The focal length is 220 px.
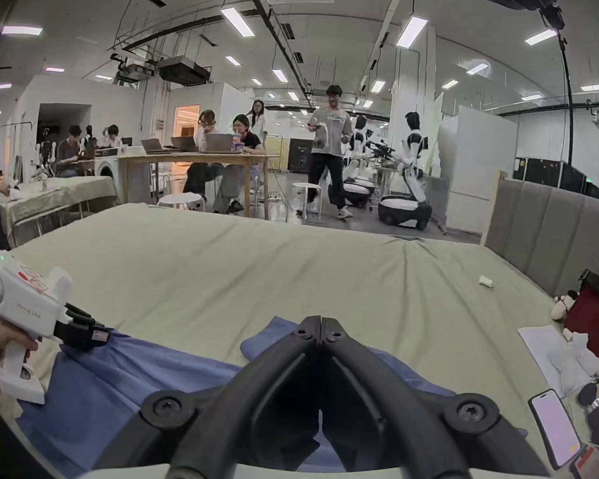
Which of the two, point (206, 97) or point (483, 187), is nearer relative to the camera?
point (483, 187)

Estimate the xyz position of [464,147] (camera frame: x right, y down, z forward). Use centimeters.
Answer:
(213.1, -118.0, 212.7)

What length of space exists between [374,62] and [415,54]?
1879mm

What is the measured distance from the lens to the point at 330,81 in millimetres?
7330

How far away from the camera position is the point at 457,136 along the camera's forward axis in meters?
2.13

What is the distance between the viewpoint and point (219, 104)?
5.75m

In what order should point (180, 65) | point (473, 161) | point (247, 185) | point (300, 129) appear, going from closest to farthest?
point (247, 185), point (473, 161), point (180, 65), point (300, 129)

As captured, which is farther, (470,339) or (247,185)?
(247,185)

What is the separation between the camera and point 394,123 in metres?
4.77

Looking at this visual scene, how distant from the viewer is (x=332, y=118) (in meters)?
2.45

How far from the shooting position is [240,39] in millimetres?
5208

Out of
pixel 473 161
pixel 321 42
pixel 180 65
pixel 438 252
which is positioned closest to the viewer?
pixel 438 252

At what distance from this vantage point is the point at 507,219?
0.64m

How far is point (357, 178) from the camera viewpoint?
3.79 m

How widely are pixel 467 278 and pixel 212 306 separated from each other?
2.294 ft

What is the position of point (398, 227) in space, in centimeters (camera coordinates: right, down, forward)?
(127.9, -14.9, 264.8)

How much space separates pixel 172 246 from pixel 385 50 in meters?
7.64

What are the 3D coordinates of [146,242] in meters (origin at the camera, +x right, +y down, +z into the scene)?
(-0.525, 0.020, 0.641)

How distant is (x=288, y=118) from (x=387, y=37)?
4.67 m

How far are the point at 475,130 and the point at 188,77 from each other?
7.40 m

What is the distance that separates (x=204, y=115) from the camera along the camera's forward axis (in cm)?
215.4

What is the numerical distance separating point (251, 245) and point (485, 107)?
9980mm

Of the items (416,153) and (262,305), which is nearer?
(262,305)
